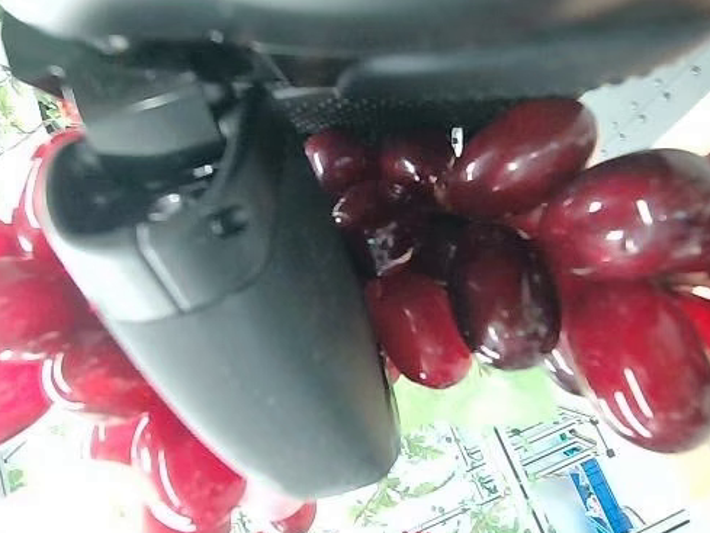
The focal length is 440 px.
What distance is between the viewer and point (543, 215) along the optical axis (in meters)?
0.09

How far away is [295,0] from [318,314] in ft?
0.14

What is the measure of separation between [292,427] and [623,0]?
0.237 ft

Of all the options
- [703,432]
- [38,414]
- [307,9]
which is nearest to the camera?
[307,9]

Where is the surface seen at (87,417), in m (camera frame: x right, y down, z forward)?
(-0.056, 0.032, 0.093)

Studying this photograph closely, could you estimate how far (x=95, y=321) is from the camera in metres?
0.10

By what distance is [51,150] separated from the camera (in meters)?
0.06

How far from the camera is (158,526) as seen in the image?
3.88 inches

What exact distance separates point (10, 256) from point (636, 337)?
12.3 centimetres

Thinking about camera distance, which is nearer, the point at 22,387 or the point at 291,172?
the point at 291,172

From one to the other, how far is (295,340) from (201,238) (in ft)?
0.07

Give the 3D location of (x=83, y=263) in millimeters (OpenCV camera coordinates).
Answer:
(-33, 0, 53)

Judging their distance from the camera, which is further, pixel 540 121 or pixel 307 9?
pixel 540 121

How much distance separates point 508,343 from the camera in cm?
8.3

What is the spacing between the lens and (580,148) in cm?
8.0

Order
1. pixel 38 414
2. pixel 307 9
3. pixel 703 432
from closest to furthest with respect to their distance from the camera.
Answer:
pixel 307 9
pixel 703 432
pixel 38 414

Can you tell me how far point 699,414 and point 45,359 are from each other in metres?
0.12

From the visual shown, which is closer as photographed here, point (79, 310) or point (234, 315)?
point (234, 315)

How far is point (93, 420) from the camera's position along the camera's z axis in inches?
3.70

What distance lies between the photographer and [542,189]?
84 millimetres

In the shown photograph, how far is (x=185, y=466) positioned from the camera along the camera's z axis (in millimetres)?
91

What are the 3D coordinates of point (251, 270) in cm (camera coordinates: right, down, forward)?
(-1.3, 0.0, 5.6)

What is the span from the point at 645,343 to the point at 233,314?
0.07 m
